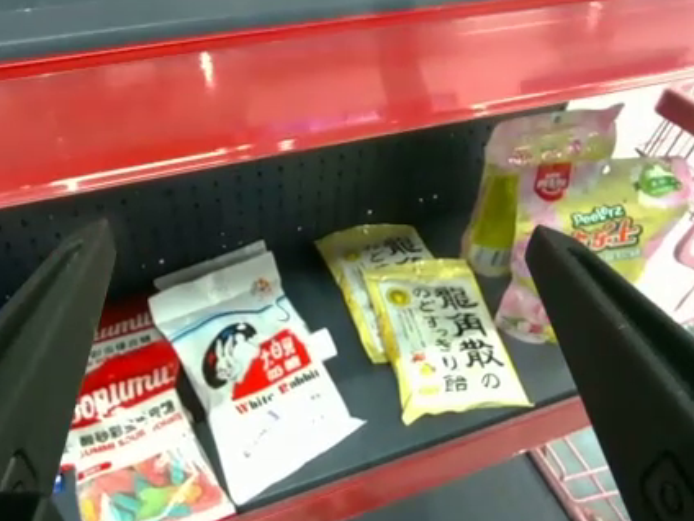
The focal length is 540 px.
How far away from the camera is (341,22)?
172 millimetres

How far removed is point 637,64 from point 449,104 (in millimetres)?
84

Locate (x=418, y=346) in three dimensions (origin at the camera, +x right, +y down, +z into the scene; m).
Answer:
(0.072, 0.089, 0.568)

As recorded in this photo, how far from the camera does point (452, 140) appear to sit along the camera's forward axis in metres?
0.691

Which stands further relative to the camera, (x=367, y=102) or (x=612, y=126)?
(x=612, y=126)

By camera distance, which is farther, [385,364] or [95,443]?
[385,364]

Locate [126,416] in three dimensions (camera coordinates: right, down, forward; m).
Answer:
(-0.198, 0.141, 0.461)

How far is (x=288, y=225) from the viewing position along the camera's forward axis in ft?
2.159

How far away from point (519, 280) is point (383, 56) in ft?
1.467

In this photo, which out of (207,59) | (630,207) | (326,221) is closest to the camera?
(207,59)

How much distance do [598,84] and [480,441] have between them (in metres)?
0.415

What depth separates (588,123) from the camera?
1.983 feet

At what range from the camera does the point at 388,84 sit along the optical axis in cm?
18.2

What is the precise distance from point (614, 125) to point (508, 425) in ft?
1.126

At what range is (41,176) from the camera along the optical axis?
0.148 metres

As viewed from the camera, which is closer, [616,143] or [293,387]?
[293,387]

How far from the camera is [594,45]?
20.9cm

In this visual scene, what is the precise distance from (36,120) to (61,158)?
1.2cm

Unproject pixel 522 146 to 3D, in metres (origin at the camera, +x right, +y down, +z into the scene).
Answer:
(0.178, -0.116, 0.572)

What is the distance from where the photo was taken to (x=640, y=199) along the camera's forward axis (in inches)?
21.44

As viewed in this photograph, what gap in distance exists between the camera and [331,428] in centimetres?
50.9

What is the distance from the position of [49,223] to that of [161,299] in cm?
14.3

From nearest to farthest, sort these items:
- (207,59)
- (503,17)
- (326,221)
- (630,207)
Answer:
1. (207,59)
2. (503,17)
3. (630,207)
4. (326,221)
